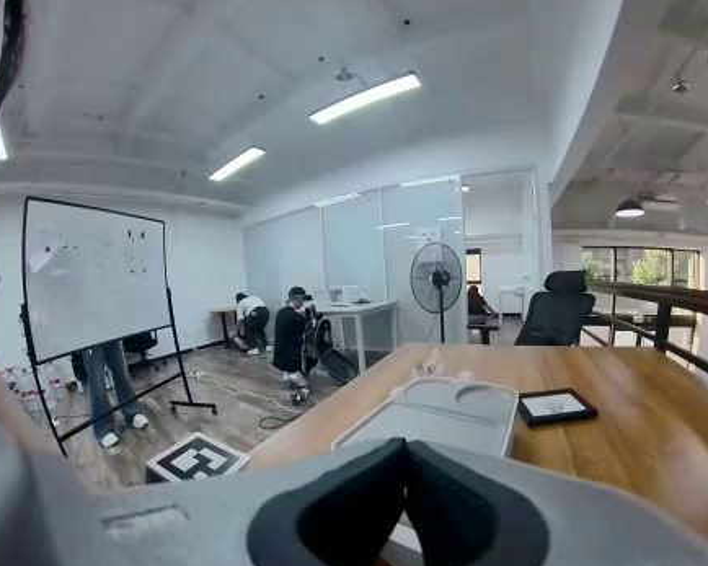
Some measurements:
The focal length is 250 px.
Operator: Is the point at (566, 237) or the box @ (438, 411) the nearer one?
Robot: The box @ (438, 411)
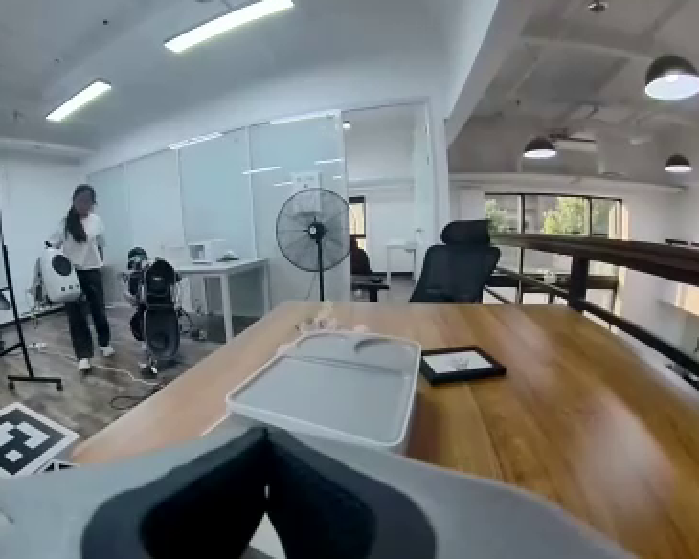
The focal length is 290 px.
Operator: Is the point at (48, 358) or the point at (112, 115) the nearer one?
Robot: The point at (48, 358)
